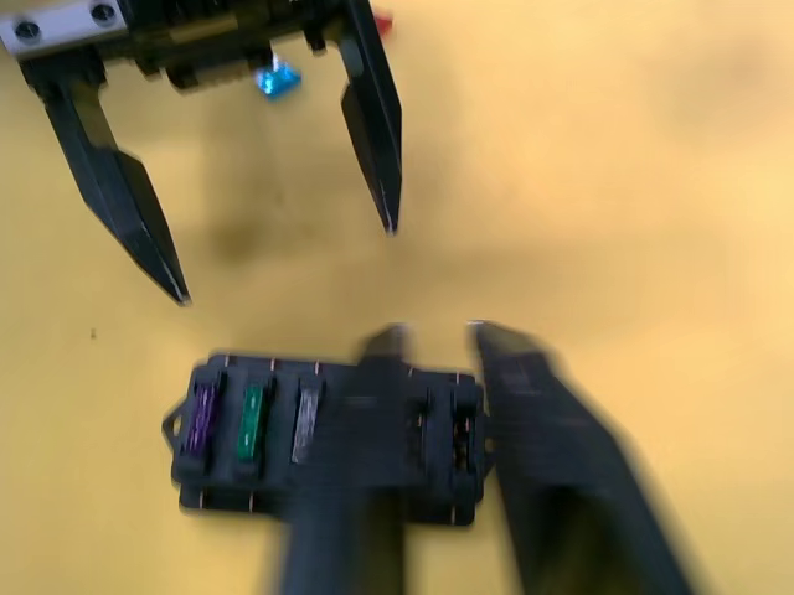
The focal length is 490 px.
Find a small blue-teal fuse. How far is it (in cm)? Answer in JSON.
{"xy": [277, 79], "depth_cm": 21.2}
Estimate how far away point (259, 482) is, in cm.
13.5
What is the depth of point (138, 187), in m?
0.147
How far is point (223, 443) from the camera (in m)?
0.139
